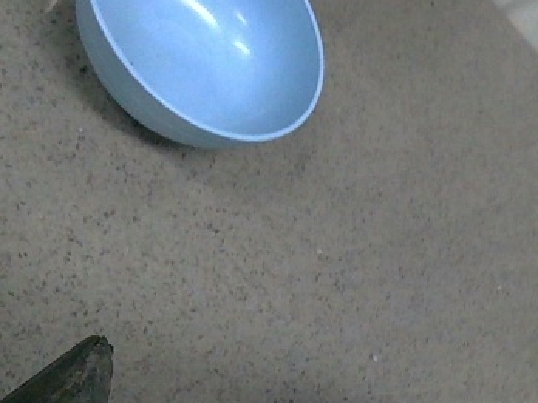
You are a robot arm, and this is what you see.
**Question:** What lateral and vertical jog brings the TCP onto the line toward the blue bowl seen at x=198, y=16 (metres)?
**Answer:** Left 0.070 metres and up 0.006 metres.

